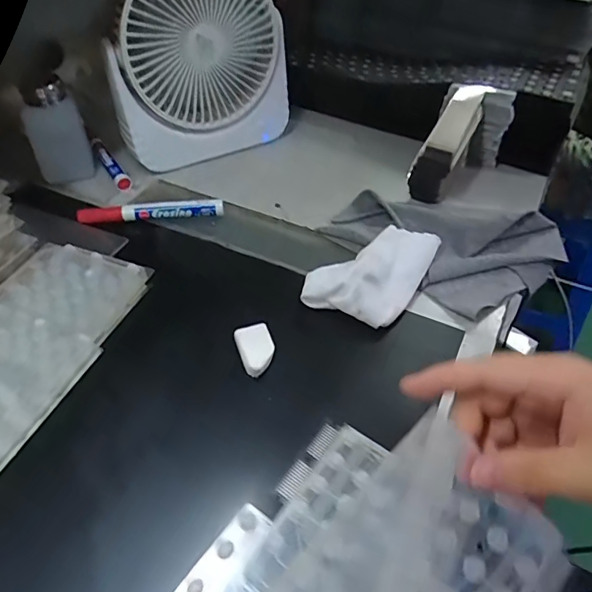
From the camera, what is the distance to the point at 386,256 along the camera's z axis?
408 millimetres

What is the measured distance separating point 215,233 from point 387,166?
23.3cm

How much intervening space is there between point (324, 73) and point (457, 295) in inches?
15.24

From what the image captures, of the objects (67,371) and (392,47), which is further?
(392,47)

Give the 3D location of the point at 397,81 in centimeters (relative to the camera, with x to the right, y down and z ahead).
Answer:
(12.4, -26.0, 59.0)

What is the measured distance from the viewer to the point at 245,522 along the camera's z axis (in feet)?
0.919

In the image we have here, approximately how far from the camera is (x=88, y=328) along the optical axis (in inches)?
14.90

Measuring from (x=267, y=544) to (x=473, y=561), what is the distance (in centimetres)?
10.8

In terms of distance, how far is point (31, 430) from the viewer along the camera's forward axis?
32.2 cm

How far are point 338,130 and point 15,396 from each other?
48.6 cm

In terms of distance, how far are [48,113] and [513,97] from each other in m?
0.486

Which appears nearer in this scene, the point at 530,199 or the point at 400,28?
the point at 530,199

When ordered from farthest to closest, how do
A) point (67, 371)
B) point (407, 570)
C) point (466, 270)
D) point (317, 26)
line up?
point (317, 26) > point (466, 270) > point (67, 371) > point (407, 570)

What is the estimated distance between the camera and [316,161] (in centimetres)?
57.4

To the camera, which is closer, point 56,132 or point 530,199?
point 56,132

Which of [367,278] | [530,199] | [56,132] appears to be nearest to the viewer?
[367,278]

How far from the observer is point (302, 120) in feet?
2.167

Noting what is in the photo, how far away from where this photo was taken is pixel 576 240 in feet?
4.052

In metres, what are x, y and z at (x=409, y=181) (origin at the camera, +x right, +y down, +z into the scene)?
(0.118, -0.118, 0.503)

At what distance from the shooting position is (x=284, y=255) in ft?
1.481

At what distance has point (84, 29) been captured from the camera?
0.687m

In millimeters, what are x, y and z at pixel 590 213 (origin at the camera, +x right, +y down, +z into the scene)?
(730, -205, 1202)

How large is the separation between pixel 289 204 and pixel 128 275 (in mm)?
184
